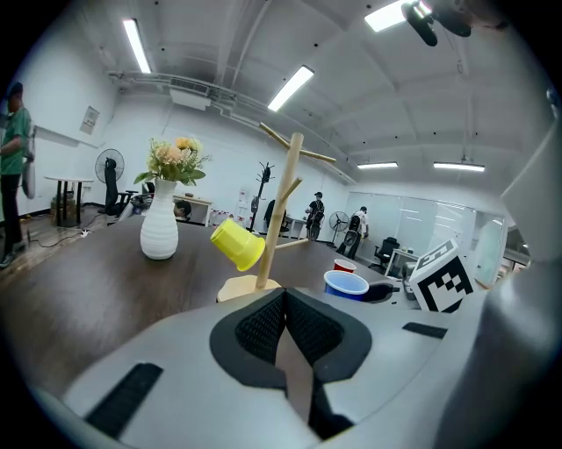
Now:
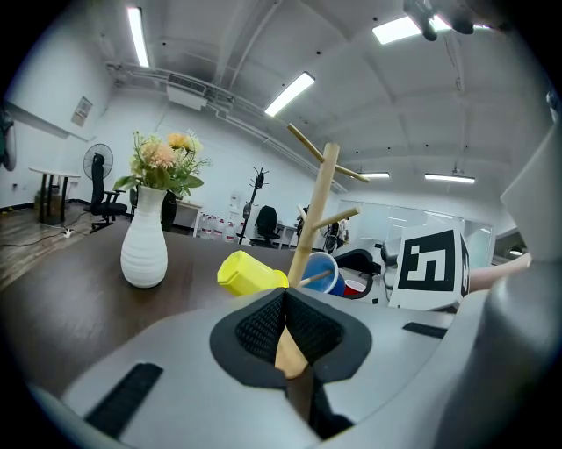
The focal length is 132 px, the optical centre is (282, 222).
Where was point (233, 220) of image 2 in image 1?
[242, 215]
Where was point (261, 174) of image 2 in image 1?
[267, 168]
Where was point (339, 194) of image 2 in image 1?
[348, 185]
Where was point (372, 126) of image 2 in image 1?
[378, 115]
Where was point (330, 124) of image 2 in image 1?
[335, 116]
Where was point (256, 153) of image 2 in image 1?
[263, 149]
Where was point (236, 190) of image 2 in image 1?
[244, 186]
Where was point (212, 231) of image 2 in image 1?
hidden
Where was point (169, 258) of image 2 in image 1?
[179, 236]
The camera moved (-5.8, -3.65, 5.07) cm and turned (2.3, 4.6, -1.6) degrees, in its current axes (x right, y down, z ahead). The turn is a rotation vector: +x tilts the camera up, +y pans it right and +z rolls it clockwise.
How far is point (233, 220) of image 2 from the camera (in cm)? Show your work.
Match in image 1: (242, 215)
Lens distortion: small
Corrected for the turn = (242, 215) rotated by (-2.3, -4.6, 1.6) degrees = (230, 219)
Parallax in x = 230 - 233 = -3 px, too small to triangulate
Depth by eye ≈ 309.5 cm
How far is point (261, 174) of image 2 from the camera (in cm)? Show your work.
Match in image 1: (267, 168)
Lens distortion: small
Corrected for the turn = (267, 168) rotated by (-2.3, -4.6, 1.6) degrees = (258, 173)
Parallax in x = 258 - 261 = -3 px, too small to triangulate
Depth by eye ≈ 233.8 cm
